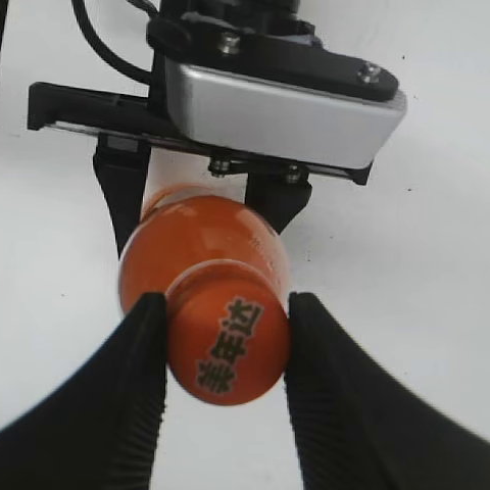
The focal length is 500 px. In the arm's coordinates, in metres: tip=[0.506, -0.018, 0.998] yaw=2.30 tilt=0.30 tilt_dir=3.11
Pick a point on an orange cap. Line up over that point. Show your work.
Orange cap: pixel (229, 346)
Going straight down, the gripper lands at: (229, 331)
Error right in the picture ~ -0.003 m
Error up in the picture ~ 0.001 m
Picture right, in the arm's axes = (cos(yaw), sin(yaw)) = (cos(2.30), sin(2.30)) = (-0.666, 0.746)
Picture up, in the arm's axes = (-sin(yaw), cos(yaw)) = (-0.746, -0.666)
Move = error right * picture right + error up * picture up = -0.003 * (-0.666, 0.746) + 0.001 * (-0.746, -0.666) = (0.001, -0.003) m
New position = tip + move = (0.506, -0.018) + (0.001, -0.003) = (0.507, -0.021) m
Distance to move = sqrt(0.001**2 + (-0.003)**2) = 0.003 m
Lined up before moving (within 0.02 m)? 0.003 < 0.02, so yes
